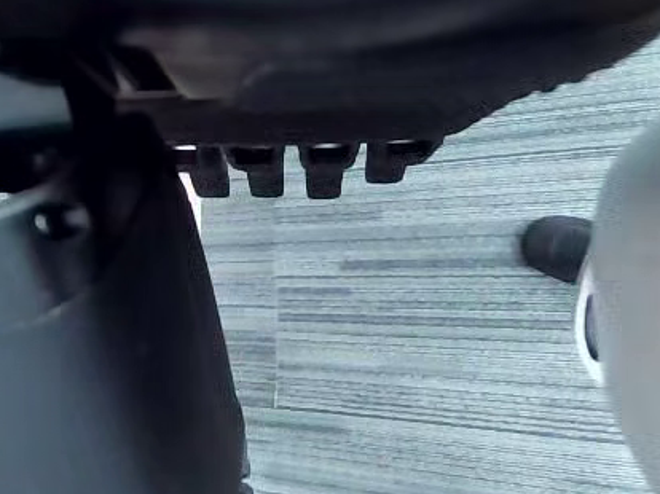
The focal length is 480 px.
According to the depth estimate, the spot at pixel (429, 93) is 63 millimetres from the camera.
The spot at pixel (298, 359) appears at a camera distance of 641 millimetres.
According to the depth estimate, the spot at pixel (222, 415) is 79 millimetres from the camera.
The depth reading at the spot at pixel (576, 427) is 560 millimetres.
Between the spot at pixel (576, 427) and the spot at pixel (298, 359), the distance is 325 millimetres.
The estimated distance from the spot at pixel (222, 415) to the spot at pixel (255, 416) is 613 millimetres.
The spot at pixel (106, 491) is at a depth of 59 millimetres.
